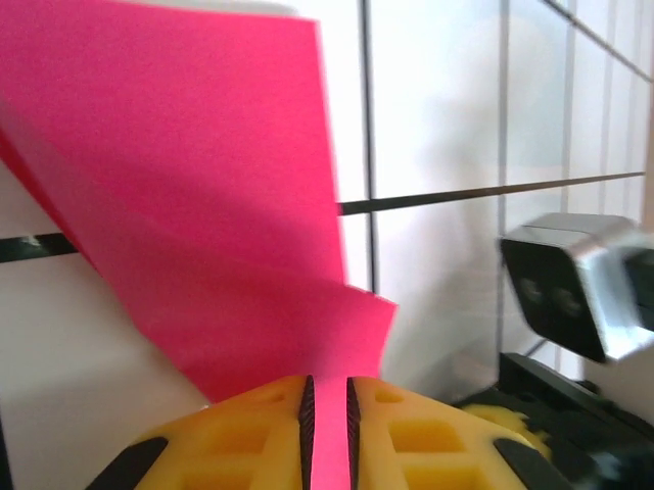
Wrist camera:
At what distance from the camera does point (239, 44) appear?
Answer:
The range from the camera to point (239, 44) is 91 mm.
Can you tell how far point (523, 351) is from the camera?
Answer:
The estimated depth of point (523, 351) from the camera is 236 mm.
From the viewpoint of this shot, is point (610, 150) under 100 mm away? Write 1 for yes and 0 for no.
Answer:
0
